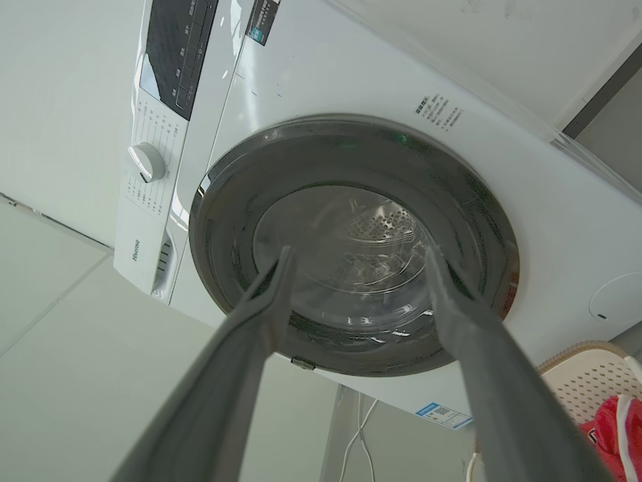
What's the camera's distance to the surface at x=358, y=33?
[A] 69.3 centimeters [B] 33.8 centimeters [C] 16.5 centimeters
B

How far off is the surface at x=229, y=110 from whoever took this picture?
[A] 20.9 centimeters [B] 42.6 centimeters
B

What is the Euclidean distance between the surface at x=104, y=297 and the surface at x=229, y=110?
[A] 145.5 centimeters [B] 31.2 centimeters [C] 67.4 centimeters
A

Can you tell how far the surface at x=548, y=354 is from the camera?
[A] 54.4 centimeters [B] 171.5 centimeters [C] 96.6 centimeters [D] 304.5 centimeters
A

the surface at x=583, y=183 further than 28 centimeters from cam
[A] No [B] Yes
B

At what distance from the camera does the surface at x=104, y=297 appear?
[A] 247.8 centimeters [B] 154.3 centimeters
B

